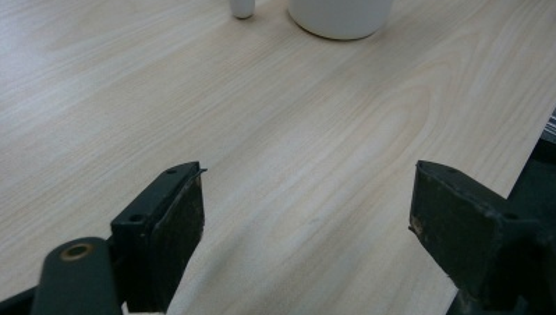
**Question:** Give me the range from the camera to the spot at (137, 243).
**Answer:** 6 cm

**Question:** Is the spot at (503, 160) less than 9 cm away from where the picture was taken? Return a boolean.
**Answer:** false

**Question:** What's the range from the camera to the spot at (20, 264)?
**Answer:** 12 cm

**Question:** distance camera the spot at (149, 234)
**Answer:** 6 cm

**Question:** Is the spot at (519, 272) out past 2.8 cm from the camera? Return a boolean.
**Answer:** true

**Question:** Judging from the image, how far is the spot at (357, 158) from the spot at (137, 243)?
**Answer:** 11 cm

